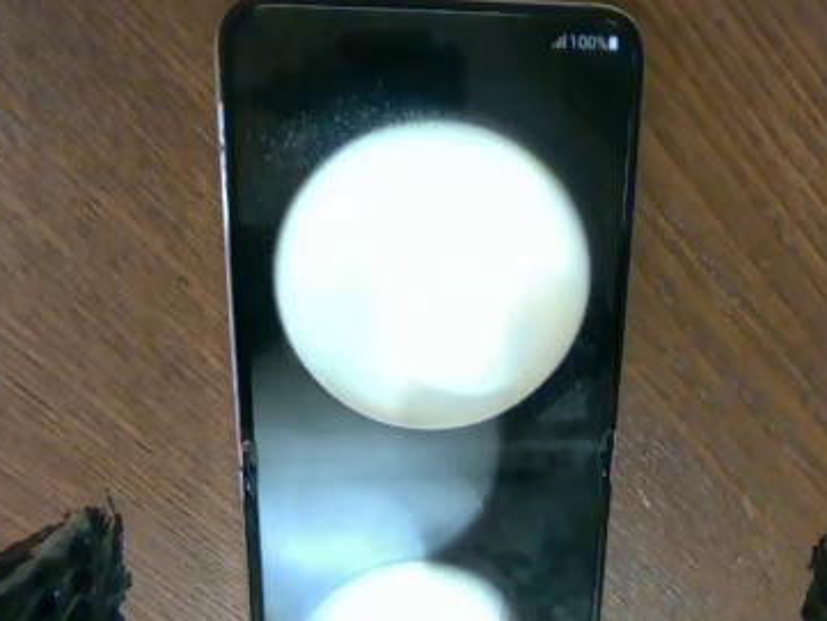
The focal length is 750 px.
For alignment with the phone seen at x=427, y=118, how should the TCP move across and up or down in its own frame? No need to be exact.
Left 1 cm / up 4 cm
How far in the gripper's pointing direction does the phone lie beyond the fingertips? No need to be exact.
6 cm
